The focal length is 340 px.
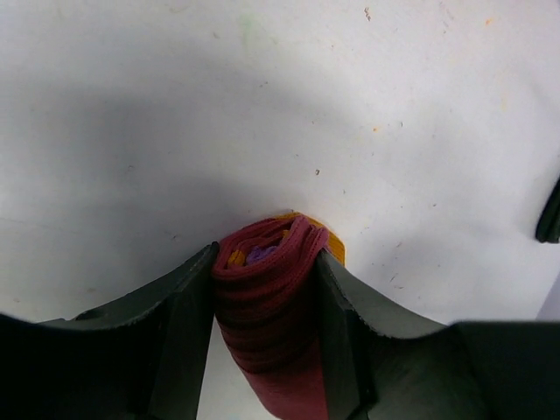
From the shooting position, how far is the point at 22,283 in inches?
4.44

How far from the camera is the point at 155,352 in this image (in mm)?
75

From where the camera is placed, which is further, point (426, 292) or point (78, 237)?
point (426, 292)

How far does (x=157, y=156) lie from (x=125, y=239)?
0.03 meters

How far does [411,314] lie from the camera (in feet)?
0.26

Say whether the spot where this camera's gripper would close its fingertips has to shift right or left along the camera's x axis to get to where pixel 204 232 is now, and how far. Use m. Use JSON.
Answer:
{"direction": "left", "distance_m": 0.026}

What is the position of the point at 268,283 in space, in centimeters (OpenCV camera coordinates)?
(-0.4, 2.7, 13.0)

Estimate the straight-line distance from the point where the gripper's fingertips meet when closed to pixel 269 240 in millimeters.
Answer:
6

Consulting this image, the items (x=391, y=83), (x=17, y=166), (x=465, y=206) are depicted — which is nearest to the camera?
(x=17, y=166)

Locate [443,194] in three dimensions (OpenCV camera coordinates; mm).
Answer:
(120, -13, 249)

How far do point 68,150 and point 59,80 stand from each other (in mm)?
21

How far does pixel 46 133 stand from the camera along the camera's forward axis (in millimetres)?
102

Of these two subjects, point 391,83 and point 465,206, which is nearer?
point 391,83

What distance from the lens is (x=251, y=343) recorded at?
0.433ft

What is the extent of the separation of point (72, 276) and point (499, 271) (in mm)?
414

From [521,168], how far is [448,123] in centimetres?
14.8

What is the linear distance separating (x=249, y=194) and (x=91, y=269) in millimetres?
69

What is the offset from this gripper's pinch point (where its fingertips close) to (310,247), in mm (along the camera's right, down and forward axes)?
(19, -3, -6)

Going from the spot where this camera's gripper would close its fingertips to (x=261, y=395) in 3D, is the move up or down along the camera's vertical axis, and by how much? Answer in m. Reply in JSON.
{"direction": "down", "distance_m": 0.061}

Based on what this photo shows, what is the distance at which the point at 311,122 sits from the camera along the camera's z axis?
158mm

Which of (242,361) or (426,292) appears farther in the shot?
(426,292)

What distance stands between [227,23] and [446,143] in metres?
0.17

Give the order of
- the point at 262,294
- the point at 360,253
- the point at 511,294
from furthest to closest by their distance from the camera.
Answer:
the point at 511,294 > the point at 360,253 > the point at 262,294

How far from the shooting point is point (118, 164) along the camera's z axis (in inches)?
4.61

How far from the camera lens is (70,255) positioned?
119 mm

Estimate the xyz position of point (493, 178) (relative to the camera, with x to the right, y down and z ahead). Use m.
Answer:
(0.184, -0.028, 0.289)

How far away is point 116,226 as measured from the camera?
0.407 ft
